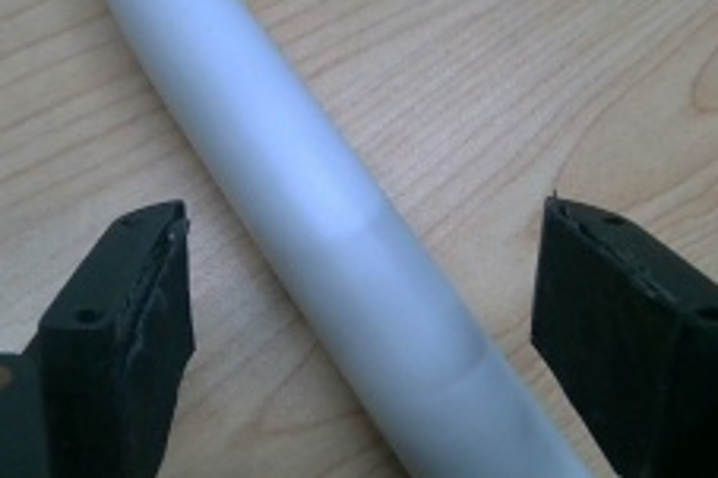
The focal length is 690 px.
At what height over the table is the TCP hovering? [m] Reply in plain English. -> To bring its tips level with the table, the hand must descend 0.025 m.
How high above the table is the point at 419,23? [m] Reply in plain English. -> Measured up from the table, the point at 419,23 is at 0.000 m.
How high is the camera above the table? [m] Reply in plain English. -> The camera is 0.133 m above the table.
